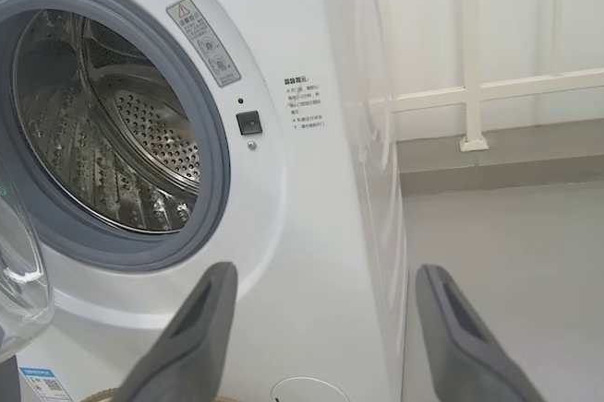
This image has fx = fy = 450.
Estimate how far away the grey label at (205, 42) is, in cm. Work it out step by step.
Physical span ≈ 7.9 cm
Opposite edges: (178, 3), (233, 82)
Span in the image = √((233 - 178)² + (82 - 3)²) = 96 px
Distance = focal length × physical span / span in the image = 450 × 7.9 / 96 = 37.0 cm
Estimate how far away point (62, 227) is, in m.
0.55
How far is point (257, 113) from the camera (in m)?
0.41
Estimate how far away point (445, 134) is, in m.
1.22
